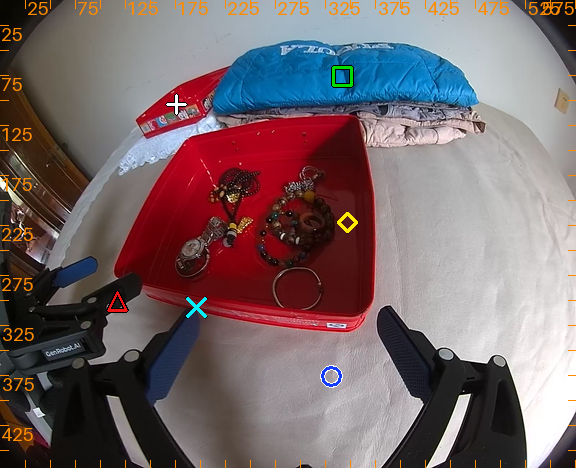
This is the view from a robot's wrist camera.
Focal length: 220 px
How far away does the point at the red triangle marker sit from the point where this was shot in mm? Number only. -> 113
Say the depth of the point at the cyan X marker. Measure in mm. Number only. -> 196
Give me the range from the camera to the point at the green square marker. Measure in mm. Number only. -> 264
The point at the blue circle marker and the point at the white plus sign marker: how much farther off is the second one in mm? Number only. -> 223
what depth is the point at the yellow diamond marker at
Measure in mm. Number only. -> 233
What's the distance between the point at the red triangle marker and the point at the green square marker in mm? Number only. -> 393
